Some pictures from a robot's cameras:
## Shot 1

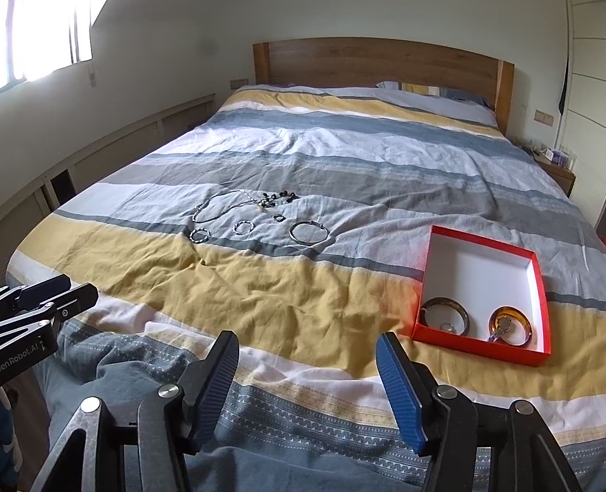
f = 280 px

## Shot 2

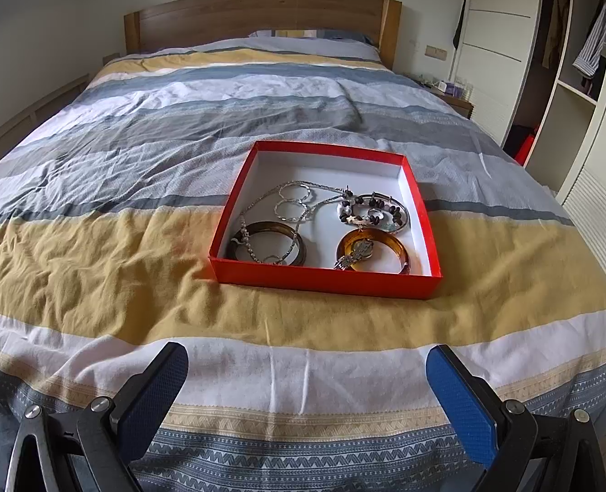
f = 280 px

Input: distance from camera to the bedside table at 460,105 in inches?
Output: around 56.2 inches
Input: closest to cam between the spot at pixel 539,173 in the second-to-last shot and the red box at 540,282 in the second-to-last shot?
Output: the red box at 540,282 in the second-to-last shot
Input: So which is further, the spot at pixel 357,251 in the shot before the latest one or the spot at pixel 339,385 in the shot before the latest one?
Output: the spot at pixel 357,251 in the shot before the latest one
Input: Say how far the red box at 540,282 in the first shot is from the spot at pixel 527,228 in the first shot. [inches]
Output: around 8.9 inches
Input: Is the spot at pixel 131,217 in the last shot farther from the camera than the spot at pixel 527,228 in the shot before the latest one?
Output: nope
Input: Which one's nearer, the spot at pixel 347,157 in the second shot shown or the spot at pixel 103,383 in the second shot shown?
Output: the spot at pixel 103,383 in the second shot shown
